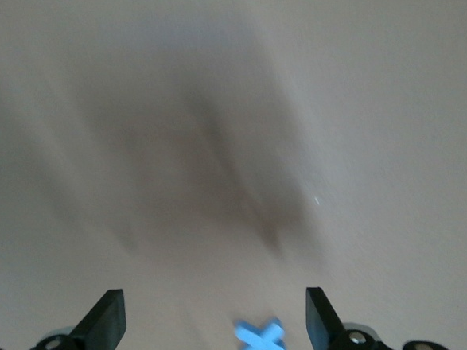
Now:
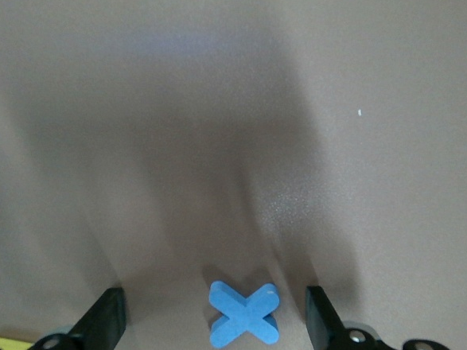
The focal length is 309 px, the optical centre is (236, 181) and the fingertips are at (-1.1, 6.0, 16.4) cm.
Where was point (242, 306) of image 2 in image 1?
[259, 337]
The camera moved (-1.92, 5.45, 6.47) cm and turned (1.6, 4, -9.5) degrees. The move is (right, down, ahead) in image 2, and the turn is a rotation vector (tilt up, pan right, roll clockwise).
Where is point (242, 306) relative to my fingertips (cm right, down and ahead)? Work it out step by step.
In image 1: (259, 337)
Lens distortion: small
Without the rotation = (259, 337) rotated by (-1.6, -4, 9.5) degrees = (211, 348)
Parallax in y = 348 - 306 = 42 px
Pixels from centre = 348 - 181 = 167 px
Depth = (focal length * move down - pixels from centre * move ahead) / parallax = (309 * 5.45 - 167 * 6.47) / 42 = (1684.05 - 1080.49) / 42 = 603.56 / 42 = 14.4 cm
Right of the camera = (x - centre x) * depth / focal length = (242 - 236) * 14.4 / 309 = 0.3 cm
Down from the camera = (y - centre y) * depth / focal length = (306 - 181) * 14.4 / 309 = 5.8 cm
Offset = (right, down, depth) - fingertips = (0.3, 5.8, 14.4) - (-1.1, 6.0, 16.4) = (1.4, -0.2, -2.0) cm
Between the fingers? yes
